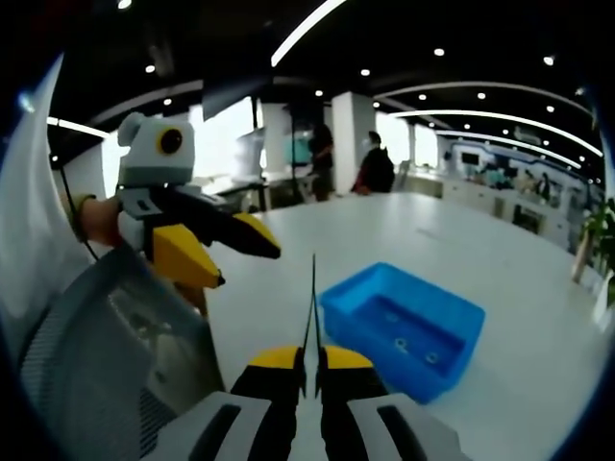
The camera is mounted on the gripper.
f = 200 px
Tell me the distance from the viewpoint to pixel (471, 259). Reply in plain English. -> Relative to the camera, pixel (471, 259) sits at a depth of 36.3 centimetres.
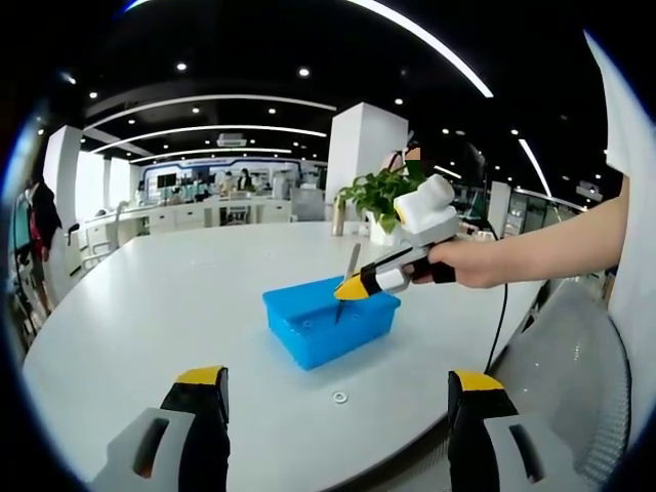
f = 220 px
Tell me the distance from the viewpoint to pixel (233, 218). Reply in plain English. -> Relative to the camera, pixel (233, 218) sits at a depth of 416.5 centimetres.
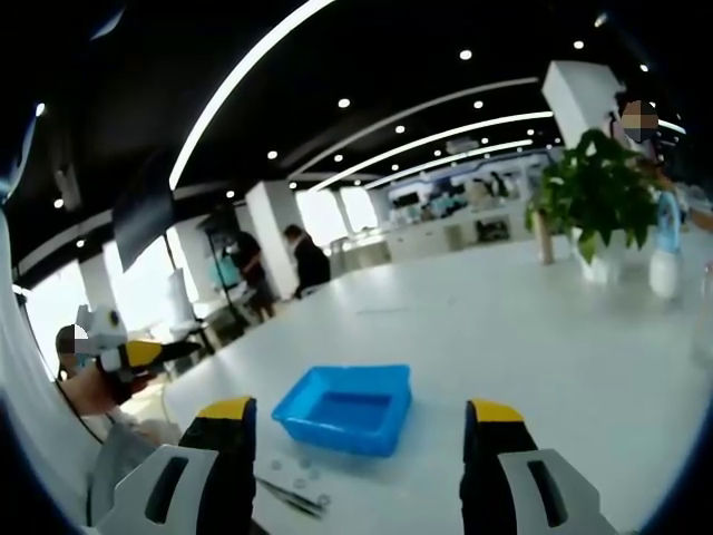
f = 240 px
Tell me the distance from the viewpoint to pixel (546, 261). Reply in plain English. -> Relative to the camera, pixel (546, 261) sits at a depth of 55.4 centimetres.
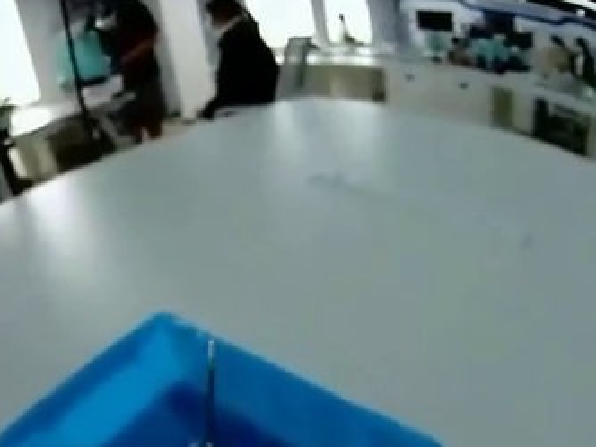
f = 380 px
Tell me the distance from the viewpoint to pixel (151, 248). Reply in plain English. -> Relative to the camera, pixel (151, 248) sits at a depth of 37.1 centimetres.
